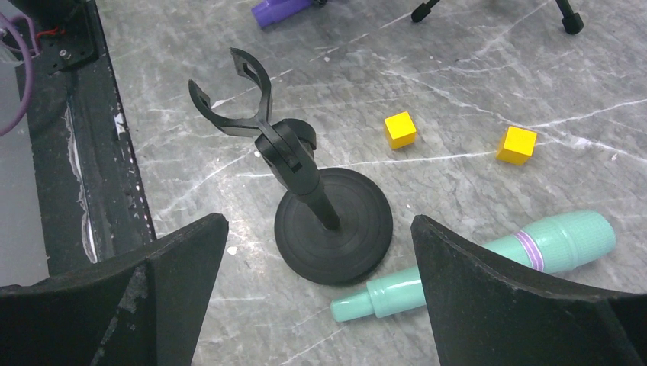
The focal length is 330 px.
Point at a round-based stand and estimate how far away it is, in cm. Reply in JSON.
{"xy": [333, 257], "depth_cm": 30.5}
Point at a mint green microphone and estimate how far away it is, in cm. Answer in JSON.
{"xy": [562, 242], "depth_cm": 25.9}
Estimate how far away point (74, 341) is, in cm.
6.4
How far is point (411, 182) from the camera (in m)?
0.334
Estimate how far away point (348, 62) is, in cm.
39.2
